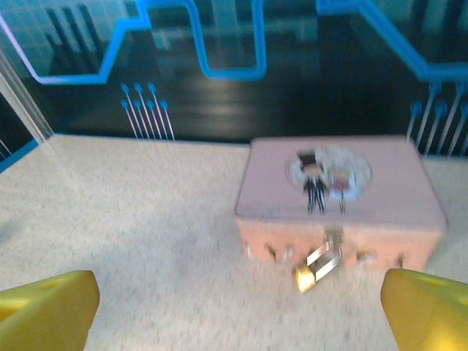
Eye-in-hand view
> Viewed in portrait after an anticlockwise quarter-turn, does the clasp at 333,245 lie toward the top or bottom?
top
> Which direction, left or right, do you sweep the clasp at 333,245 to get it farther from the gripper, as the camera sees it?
right
